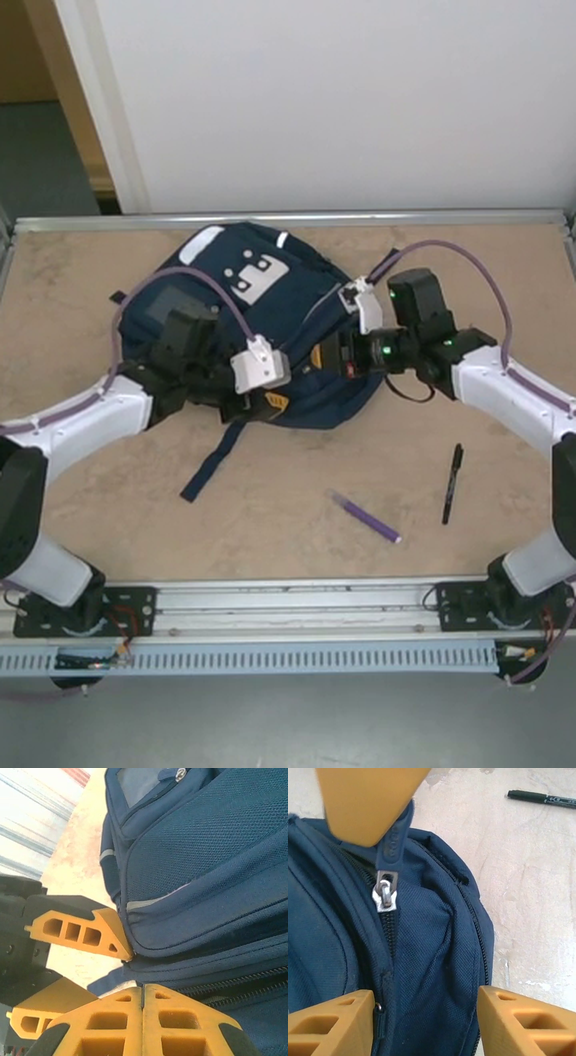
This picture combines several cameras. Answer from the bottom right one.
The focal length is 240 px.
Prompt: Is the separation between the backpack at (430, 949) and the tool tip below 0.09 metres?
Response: yes

